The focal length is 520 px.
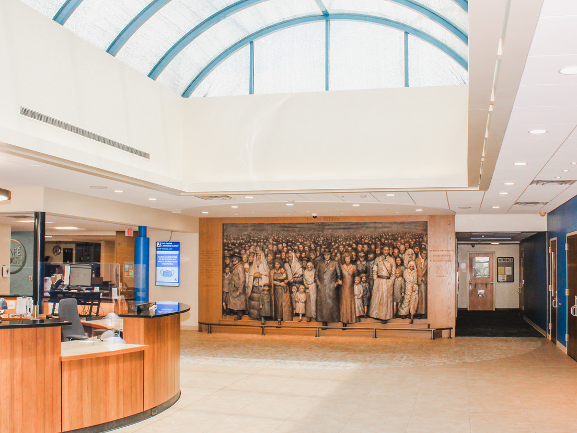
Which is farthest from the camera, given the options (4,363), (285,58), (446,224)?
(446,224)

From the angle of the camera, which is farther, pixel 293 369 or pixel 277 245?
pixel 277 245

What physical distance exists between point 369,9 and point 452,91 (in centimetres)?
266

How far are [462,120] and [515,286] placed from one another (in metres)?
14.3

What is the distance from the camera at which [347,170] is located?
29.6 feet

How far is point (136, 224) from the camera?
11.0m

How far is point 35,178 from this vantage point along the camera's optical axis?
296 inches

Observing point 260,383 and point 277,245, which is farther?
point 277,245

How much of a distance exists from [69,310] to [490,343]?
8904 millimetres

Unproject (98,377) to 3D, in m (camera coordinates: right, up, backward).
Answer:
(-1.93, -1.64, -5.27)

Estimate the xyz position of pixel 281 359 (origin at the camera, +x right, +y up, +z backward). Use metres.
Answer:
(-0.13, -2.67, -9.63)

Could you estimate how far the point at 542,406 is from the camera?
6233 mm

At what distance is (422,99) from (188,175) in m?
4.37

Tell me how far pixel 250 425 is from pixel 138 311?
185 centimetres

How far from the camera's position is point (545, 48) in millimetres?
3034

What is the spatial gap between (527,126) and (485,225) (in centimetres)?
873

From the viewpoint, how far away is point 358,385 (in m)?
7.42

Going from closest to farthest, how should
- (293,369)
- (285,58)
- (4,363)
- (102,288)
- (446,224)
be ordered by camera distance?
(4,363)
(102,288)
(293,369)
(285,58)
(446,224)

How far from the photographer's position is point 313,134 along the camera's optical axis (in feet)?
30.1

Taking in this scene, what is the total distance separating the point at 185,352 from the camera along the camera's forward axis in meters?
10.3

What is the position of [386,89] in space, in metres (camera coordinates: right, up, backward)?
(1.68, 2.17, -8.90)

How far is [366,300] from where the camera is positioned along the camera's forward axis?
1272cm

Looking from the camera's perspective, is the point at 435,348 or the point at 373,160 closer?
the point at 373,160
